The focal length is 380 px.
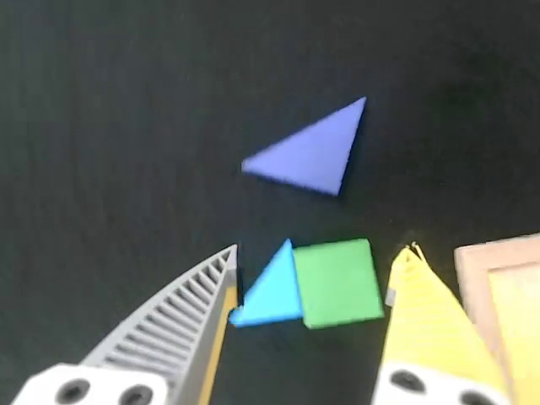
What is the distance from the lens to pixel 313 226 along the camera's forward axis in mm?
180

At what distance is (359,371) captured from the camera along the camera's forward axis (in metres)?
0.176

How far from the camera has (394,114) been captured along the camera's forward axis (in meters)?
0.179

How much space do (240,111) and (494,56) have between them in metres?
0.120

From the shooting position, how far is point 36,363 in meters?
0.191

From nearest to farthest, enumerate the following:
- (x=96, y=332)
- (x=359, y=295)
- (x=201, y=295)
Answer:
1. (x=201, y=295)
2. (x=359, y=295)
3. (x=96, y=332)

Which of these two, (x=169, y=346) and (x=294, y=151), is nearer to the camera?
(x=169, y=346)

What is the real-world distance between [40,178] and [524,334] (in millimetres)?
238

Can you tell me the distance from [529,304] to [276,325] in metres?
0.112

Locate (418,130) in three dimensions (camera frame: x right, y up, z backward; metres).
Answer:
(0.073, 0.031, -0.177)

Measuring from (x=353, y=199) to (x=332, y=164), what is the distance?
0.020 meters

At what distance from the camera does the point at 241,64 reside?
0.609 ft

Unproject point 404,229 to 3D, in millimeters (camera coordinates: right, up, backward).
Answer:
(66, -14, -176)

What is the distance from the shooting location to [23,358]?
192 mm

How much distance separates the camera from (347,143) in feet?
0.566

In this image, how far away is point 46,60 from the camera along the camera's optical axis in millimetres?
194

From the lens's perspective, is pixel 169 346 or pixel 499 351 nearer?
pixel 169 346

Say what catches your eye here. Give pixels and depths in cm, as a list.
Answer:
- violet-blue triangle (308, 152): 17.4 cm
- green square (337, 283): 16.9 cm
- light blue triangle (268, 294): 17.2 cm
